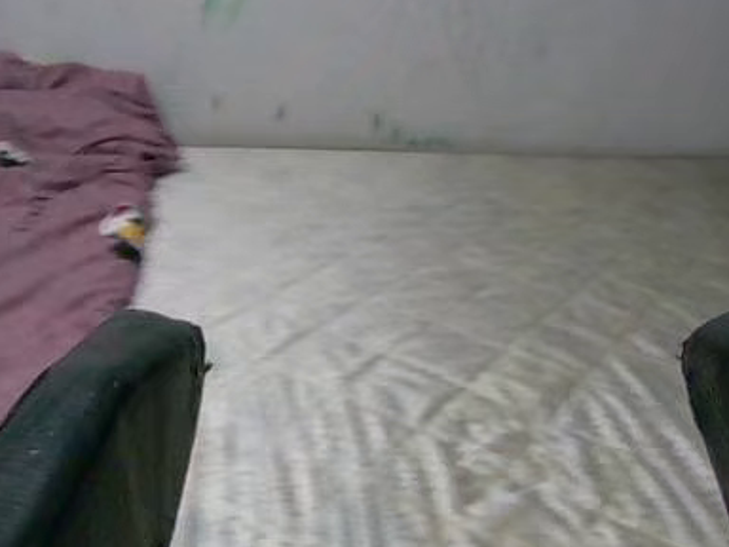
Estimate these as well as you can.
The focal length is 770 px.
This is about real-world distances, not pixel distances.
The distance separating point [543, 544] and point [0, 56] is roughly 1140 millimeters.
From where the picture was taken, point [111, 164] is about 1151 millimeters away.
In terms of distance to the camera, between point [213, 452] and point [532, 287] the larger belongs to point [532, 287].
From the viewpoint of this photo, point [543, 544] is 599 millimeters away.
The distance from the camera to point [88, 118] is 1209 millimeters.
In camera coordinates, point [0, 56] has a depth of 1273 millimeters.
